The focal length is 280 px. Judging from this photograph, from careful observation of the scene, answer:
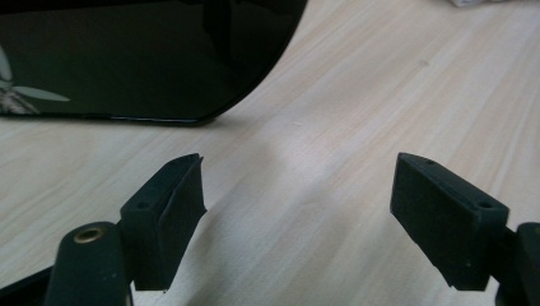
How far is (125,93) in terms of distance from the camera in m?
0.120

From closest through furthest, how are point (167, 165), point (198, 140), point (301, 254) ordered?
point (167, 165), point (301, 254), point (198, 140)

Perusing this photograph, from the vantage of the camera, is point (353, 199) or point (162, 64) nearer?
point (162, 64)

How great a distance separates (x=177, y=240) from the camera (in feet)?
0.248

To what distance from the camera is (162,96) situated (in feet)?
0.395

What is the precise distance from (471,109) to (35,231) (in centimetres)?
22.5

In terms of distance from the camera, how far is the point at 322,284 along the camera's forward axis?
0.352 ft

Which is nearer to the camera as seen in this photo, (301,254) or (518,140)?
(301,254)

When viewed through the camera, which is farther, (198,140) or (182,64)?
(198,140)

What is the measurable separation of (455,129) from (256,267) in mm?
130

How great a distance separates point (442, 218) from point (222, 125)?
0.338ft

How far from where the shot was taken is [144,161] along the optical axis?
0.421 ft

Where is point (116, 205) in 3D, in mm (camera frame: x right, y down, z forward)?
(-65, 22, 117)

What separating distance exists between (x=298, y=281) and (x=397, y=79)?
13.1cm

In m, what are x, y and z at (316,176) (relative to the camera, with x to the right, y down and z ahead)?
(0.022, 0.011, 0.131)

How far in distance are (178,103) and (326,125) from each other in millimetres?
75

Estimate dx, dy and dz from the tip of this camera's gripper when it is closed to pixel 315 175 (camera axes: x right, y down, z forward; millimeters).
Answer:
(12, 3, 18)

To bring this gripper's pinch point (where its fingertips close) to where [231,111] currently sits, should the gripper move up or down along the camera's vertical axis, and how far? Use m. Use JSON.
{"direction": "up", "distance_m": 0.029}

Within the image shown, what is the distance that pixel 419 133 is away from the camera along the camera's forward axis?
14.9 centimetres

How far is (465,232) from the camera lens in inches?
2.60

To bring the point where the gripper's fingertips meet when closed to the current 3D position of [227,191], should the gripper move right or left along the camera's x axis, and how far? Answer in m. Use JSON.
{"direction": "left", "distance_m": 0.029}

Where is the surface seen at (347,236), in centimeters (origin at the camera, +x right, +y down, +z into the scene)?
(3.3, 3.5, 11.8)

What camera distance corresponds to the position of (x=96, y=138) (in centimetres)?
13.2

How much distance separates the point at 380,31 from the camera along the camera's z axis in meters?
0.191

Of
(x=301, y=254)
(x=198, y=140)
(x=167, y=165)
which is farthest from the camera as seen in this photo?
(x=198, y=140)

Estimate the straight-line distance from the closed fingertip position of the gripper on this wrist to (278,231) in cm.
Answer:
2.6
